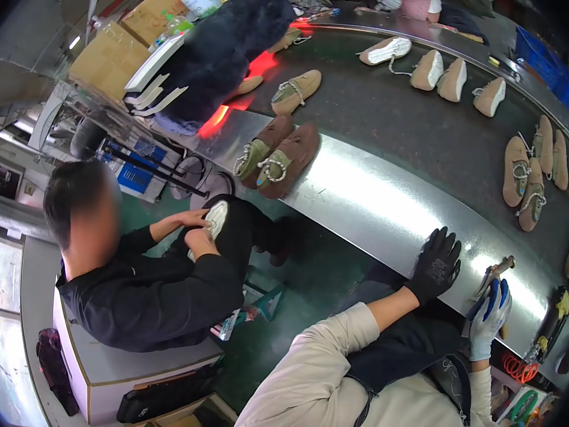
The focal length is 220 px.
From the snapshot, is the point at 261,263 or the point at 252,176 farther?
the point at 261,263

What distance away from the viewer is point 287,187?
582 millimetres

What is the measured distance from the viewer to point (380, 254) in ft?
1.528

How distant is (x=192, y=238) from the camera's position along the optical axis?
54.8 cm

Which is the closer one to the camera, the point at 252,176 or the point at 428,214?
the point at 252,176

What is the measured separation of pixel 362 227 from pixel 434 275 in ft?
0.669

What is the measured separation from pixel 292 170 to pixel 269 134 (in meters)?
0.131

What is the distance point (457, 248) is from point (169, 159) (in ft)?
6.439

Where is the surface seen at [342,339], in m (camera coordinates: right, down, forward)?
(0.108, 0.230, 0.345)

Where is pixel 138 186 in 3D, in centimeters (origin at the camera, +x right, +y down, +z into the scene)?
(-125.7, -24.2, 157.7)

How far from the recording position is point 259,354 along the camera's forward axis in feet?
3.698

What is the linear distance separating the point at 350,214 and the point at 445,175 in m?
0.293

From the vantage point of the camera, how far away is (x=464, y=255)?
36.0 cm

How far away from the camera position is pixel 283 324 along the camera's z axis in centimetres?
115.1

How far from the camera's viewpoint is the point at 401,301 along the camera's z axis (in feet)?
1.169

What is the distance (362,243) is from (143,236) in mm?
746

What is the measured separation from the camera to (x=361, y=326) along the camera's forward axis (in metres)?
0.350

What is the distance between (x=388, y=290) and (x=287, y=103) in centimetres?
63.7

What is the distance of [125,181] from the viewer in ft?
4.805

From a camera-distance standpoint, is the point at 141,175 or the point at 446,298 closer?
the point at 446,298

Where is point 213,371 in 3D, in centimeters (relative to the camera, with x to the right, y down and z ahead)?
(-44.4, 101.5, 108.3)

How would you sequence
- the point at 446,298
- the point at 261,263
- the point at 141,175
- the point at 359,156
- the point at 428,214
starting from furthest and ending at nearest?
the point at 141,175 → the point at 261,263 → the point at 428,214 → the point at 359,156 → the point at 446,298

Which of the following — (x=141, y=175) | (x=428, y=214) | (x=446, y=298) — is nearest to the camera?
(x=446, y=298)
